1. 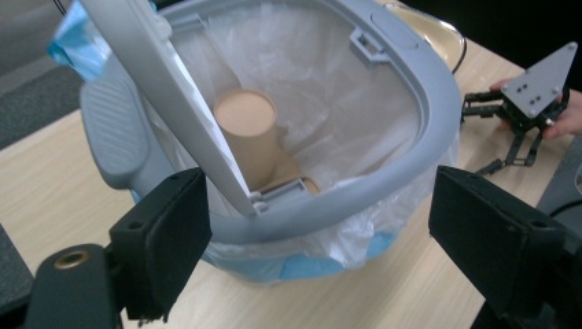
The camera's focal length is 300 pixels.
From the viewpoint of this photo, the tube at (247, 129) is 25.8 cm away.
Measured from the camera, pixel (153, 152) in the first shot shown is 14.6 cm away.
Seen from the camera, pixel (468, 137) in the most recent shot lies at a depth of 47.7 cm.
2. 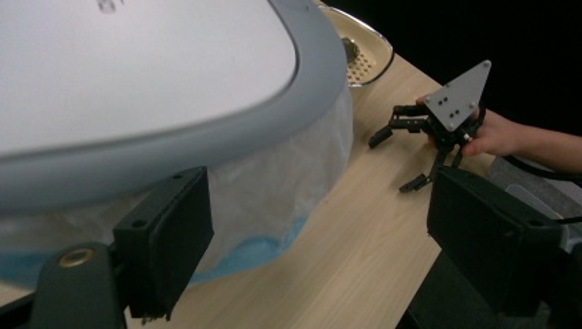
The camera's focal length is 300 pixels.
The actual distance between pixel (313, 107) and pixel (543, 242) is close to 9.2 cm.
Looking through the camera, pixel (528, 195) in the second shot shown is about 88.9 cm away.
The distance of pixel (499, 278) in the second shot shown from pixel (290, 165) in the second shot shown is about 9.9 cm.
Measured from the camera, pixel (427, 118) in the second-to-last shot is 17.0 cm away.
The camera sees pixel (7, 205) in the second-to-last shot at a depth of 38.4 cm.
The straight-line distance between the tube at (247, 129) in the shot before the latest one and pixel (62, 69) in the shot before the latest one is 157.5 cm.
